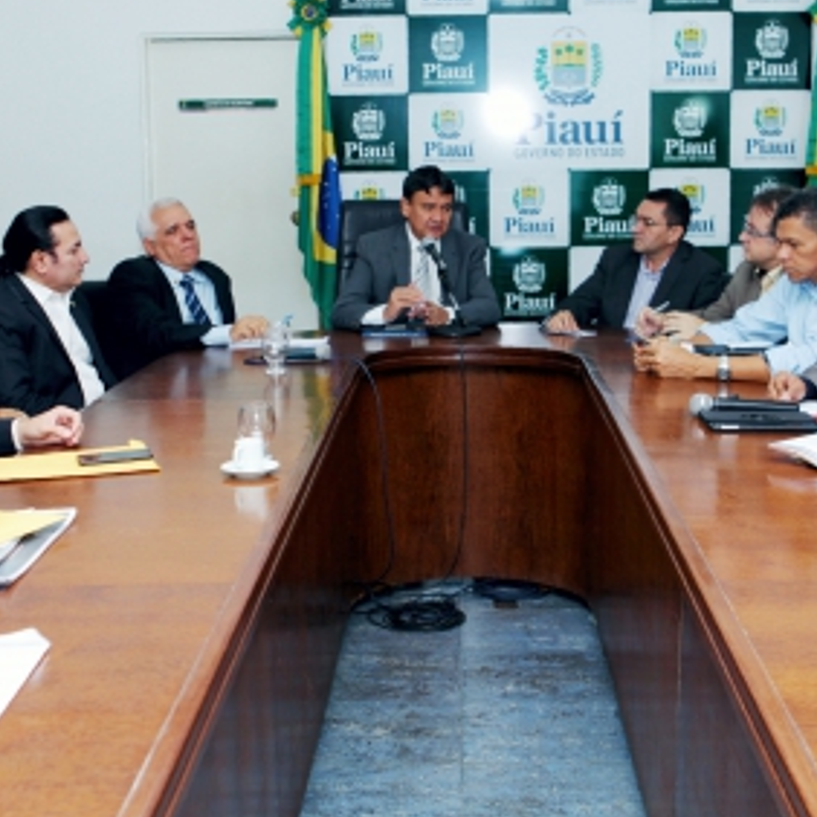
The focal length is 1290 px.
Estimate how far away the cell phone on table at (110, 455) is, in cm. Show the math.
Endpoints: (77, 461), (151, 451)
True size ≈ 13.7 cm
Apparent size = √((151 − 77)² + (461 − 451)²) = 75 px
Distance = focal length × true size / apparent size = 1290 × 13.7 / 75 = 235.6 cm
